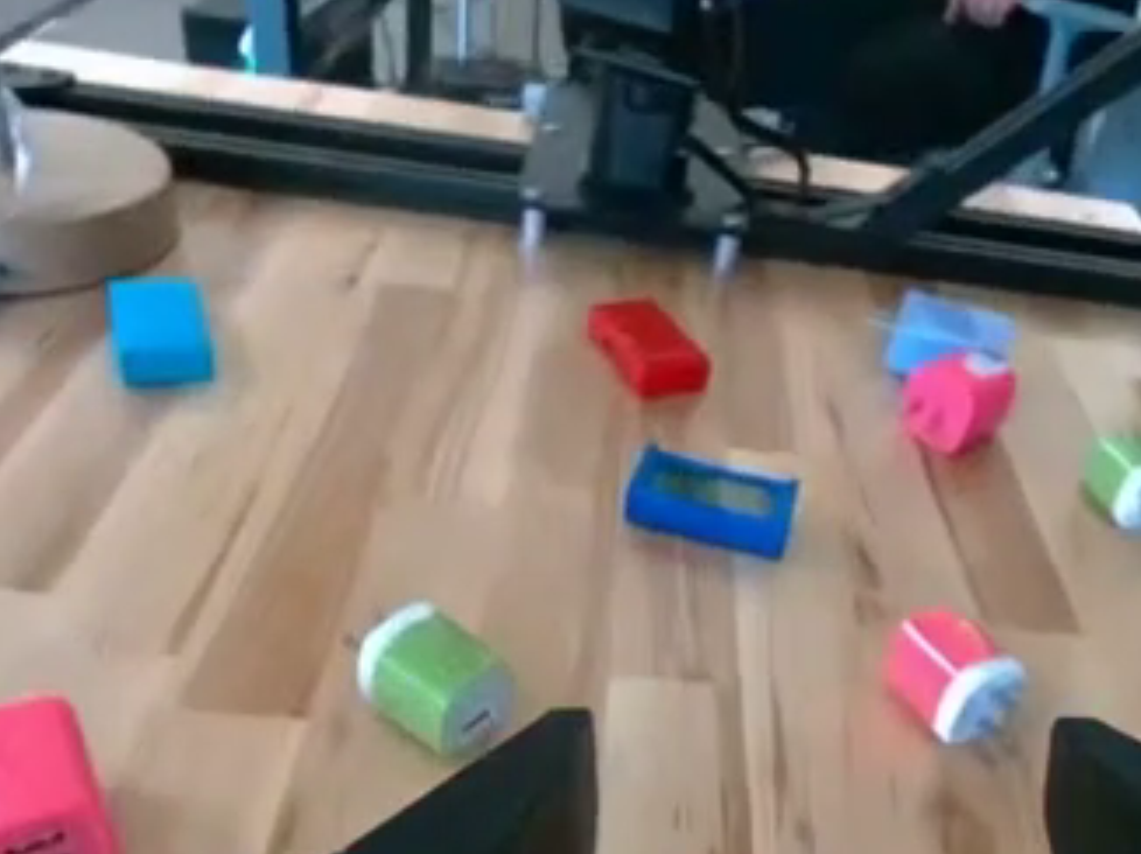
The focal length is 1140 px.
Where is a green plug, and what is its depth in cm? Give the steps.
Position in the image: (428, 677)
Edges: (399, 728), (474, 635)
Size in pixels = sqrt((474 - 399)^2 + (728 - 635)^2) = 119 px
Physical size ≈ 3.4 cm
Depth = focal length * physical size / size in pixels = 1140 * 3.4 / 119 = 32.6 cm
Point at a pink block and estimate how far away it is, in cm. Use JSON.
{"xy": [26, 799], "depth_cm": 26.2}
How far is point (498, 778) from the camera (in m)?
0.09
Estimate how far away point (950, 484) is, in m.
0.49
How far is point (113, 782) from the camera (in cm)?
30.9
